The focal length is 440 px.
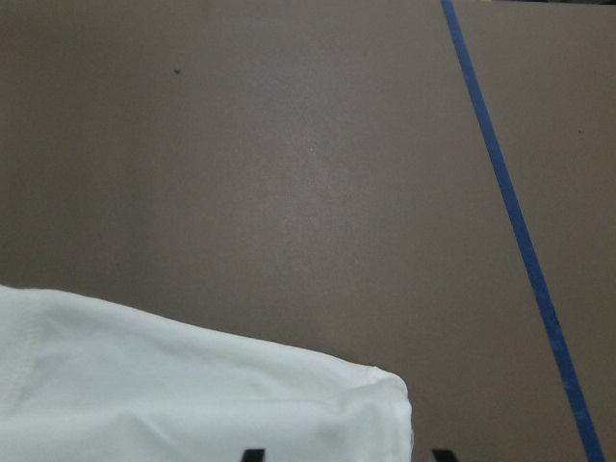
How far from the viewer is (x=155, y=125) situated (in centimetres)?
28.4

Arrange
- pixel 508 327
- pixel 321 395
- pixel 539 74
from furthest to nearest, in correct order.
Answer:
pixel 539 74
pixel 508 327
pixel 321 395

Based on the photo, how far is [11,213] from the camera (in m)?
0.25

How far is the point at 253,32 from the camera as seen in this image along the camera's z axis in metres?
0.33

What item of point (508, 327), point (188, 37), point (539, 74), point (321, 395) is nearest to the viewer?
point (321, 395)

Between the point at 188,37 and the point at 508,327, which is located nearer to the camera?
the point at 508,327

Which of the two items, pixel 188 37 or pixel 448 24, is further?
pixel 448 24

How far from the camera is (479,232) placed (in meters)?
0.28

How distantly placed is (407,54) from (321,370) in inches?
9.61

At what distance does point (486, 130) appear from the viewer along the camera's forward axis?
32.1cm

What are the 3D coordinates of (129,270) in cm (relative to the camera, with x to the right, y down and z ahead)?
(-9.8, 2.3, 24.3)

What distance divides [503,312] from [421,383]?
6.9cm

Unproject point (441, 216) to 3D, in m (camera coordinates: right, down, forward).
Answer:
(0.085, -0.009, 0.287)

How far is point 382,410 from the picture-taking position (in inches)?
9.00

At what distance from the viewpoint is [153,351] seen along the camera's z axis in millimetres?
227

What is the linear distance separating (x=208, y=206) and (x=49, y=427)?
136mm

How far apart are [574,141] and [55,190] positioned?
0.35 metres

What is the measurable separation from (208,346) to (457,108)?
23.9 cm

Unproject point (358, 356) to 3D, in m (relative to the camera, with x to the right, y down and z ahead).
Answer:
(0.027, 0.069, 0.242)

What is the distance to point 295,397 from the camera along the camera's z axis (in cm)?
22.6

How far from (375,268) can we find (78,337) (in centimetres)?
16.5

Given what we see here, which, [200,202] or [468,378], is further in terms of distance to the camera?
[200,202]

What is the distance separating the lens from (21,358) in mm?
217
